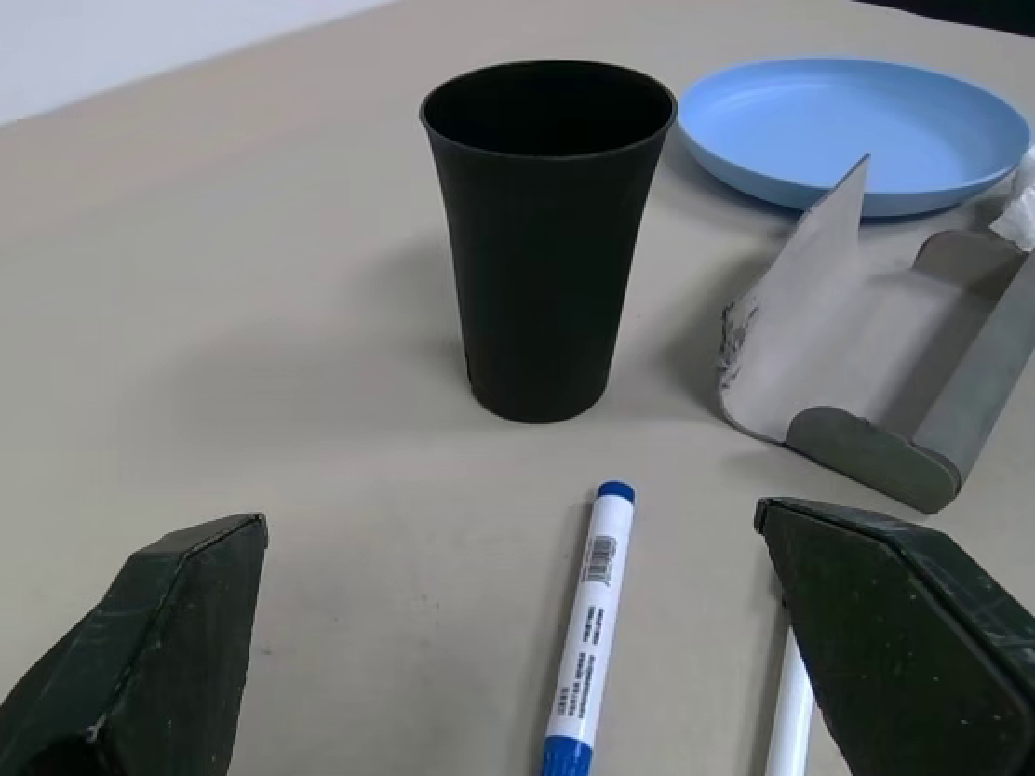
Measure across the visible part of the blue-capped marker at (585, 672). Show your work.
Real span ≈ 1.2 cm
Edges: (558, 667), (606, 676)
Span in the image = √((606 − 558)² + (676 − 667)²) = 49 px
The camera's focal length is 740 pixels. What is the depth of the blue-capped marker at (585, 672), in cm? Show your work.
Distance from the camera = focal length × real span ÷ span in the image = 740 × 1.2 ÷ 49 = 18.1 cm
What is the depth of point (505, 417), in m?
0.266
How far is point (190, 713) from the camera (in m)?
0.073
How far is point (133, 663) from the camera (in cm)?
6.4
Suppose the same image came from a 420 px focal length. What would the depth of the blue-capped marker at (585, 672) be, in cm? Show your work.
Distance from the camera = focal length × real span ÷ span in the image = 420 × 1.2 ÷ 49 = 10.3 cm
